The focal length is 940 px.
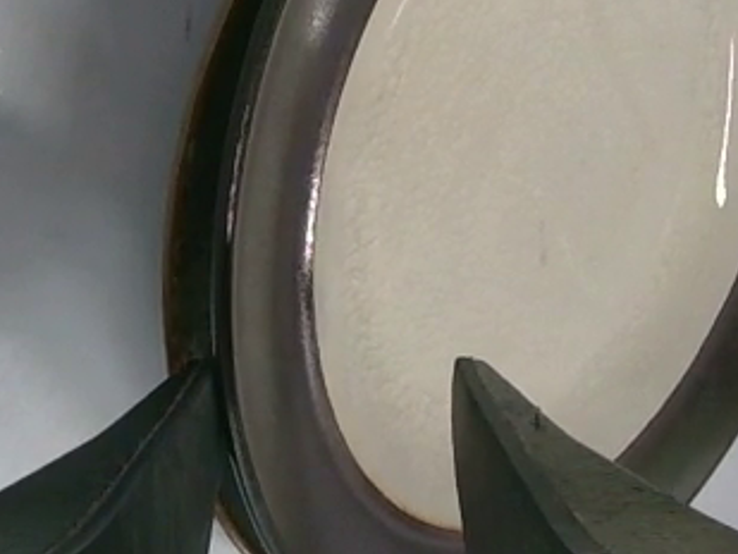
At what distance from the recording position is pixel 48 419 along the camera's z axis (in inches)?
6.53

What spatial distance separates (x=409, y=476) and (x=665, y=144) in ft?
0.36

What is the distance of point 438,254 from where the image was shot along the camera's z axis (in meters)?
0.20

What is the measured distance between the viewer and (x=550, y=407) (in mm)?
241

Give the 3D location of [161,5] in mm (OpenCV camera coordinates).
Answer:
(-35, -45, 156)

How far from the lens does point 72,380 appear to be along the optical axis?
0.17 m

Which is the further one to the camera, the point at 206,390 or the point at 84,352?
the point at 84,352

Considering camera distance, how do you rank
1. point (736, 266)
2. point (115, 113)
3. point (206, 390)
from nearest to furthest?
1. point (206, 390)
2. point (115, 113)
3. point (736, 266)

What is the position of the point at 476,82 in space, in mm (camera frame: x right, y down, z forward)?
(21, -39, 187)

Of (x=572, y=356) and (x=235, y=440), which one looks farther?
(x=572, y=356)

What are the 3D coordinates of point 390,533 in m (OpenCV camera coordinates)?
(0.004, 0.051, 0.187)

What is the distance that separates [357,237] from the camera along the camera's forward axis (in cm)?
17.7

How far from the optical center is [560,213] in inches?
8.68

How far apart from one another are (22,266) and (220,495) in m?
0.05

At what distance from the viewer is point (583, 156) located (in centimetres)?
21.9

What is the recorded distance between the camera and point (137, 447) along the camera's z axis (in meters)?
0.10

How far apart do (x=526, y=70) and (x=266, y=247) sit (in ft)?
0.28

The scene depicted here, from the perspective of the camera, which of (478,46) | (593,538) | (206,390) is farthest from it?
(478,46)

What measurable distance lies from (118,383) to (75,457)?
0.07 meters

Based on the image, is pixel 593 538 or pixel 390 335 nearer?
pixel 593 538

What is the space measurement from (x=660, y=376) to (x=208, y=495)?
0.17 m

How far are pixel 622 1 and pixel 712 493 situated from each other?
0.851 ft

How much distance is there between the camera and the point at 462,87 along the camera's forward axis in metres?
0.18
